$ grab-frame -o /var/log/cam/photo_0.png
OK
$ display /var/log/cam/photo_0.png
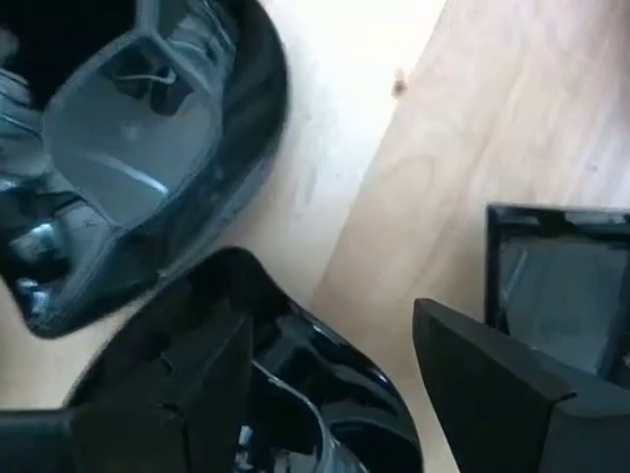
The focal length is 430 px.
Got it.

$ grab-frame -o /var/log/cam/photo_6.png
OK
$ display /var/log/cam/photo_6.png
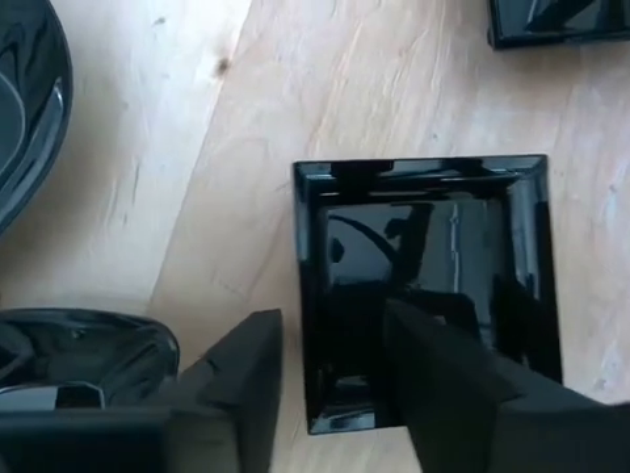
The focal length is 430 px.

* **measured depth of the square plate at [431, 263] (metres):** 0.106
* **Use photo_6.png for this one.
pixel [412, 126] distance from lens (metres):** 0.118
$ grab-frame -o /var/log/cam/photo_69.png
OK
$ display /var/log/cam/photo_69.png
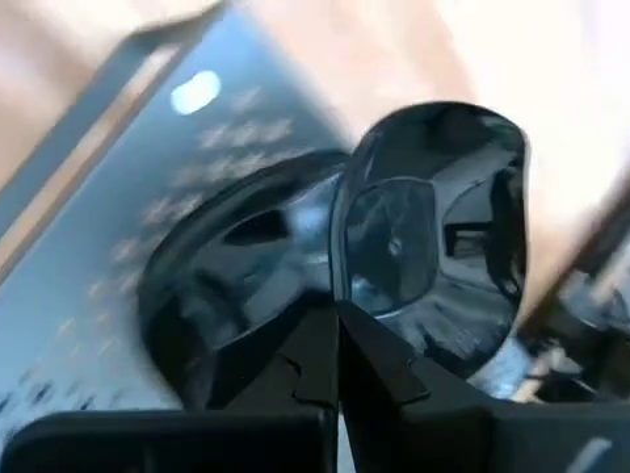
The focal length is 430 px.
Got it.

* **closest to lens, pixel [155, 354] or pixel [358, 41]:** pixel [155, 354]
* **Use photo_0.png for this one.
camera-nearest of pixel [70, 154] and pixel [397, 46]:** pixel [70, 154]
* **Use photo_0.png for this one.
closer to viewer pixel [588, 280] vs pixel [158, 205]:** pixel [158, 205]
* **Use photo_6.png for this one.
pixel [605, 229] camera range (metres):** 0.123
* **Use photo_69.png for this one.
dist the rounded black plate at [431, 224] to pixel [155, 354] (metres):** 0.107
